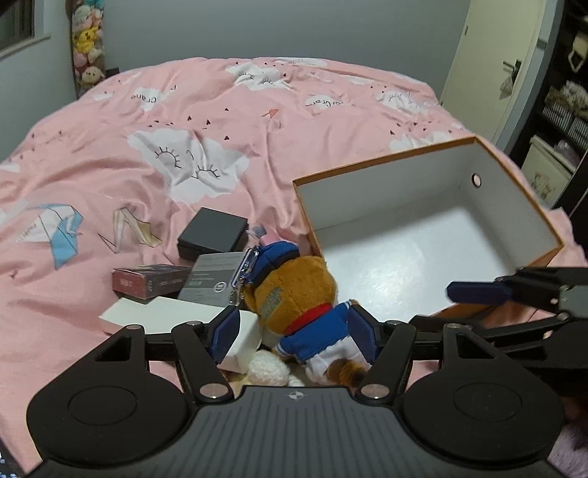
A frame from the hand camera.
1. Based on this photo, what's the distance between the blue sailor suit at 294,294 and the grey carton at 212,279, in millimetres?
About 120 mm, straight-line.
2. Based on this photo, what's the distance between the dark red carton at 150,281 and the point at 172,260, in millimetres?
About 108 mm, straight-line.
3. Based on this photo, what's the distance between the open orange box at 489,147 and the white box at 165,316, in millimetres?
About 465 mm, straight-line.
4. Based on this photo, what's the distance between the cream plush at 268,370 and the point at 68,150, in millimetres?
About 590 mm, straight-line.
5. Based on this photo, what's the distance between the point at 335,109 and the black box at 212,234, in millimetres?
About 557 mm, straight-line.
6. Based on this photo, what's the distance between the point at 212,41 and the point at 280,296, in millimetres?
About 2205 mm, straight-line.
